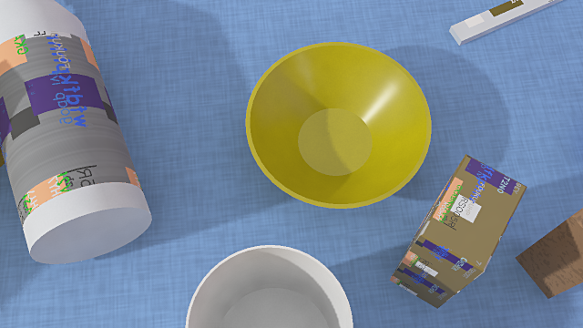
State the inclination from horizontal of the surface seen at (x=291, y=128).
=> 43 deg
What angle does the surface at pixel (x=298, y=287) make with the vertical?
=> 5 deg
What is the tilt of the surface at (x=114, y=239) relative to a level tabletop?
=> 90 deg
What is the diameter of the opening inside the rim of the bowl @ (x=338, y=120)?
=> 10 cm
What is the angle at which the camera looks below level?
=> 67 deg
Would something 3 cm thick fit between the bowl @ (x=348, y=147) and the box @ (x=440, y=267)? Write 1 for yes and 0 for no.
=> 0
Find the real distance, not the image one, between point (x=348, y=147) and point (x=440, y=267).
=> 12 cm
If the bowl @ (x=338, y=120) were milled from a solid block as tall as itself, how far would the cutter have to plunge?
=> 3 cm
